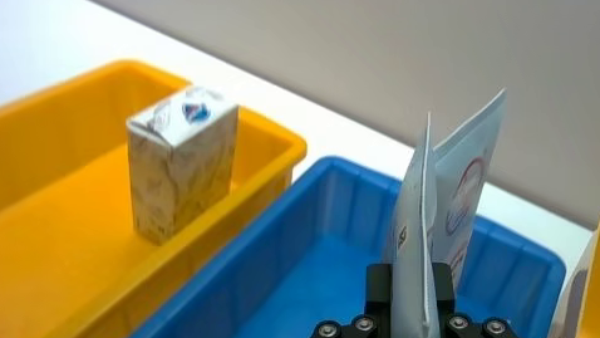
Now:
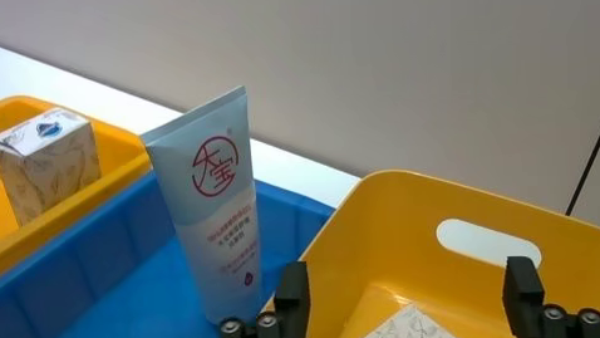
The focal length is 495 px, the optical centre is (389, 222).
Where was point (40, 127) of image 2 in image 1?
[186, 109]
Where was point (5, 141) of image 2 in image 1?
[150, 125]
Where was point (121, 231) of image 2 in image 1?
[272, 247]
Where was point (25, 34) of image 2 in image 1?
out of view
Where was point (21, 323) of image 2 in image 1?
out of view
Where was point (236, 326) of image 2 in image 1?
on the gripper
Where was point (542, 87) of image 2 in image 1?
out of view
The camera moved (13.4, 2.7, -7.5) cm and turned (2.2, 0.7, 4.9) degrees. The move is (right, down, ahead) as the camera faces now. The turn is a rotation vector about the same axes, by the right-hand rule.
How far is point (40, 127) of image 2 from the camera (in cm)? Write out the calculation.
Match in image 1: (186, 109)
Lens distortion: small
With the camera's turn undone = (186, 109) rotated by (-2.2, -0.7, -4.9) degrees = (172, 146)
Parallax in x = 172 - 40 = 132 px
Pixels from centre = 172 - 389 = -217 px
Depth = (focal length * move right - pixels from centre * move ahead) / parallax = (495 * 13.4 - (-217) * (-7.5)) / 132 = (6633 - 1627.5) / 132 = 5005.5 / 132 = 37.9 cm
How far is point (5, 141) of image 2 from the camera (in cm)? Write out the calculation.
Match in image 1: (150, 125)
Lens distortion: small
With the camera's turn undone = (150, 125) rotated by (-2.2, -0.7, -4.9) degrees = (137, 165)
Parallax in x = 137 - 5 = 132 px
Pixels from centre = 137 - 389 = -252 px
Depth = (focal length * move right - pixels from centre * move ahead) / parallax = (495 * 13.4 - (-252) * (-7.5)) / 132 = (6633 - 1890) / 132 = 4743 / 132 = 35.9 cm
